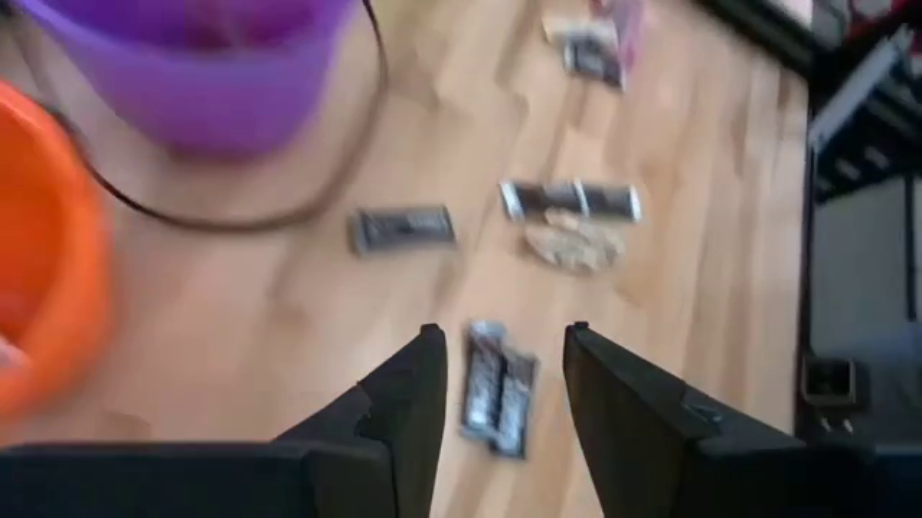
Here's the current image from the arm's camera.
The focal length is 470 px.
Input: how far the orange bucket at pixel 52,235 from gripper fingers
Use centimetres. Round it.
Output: 29 cm.
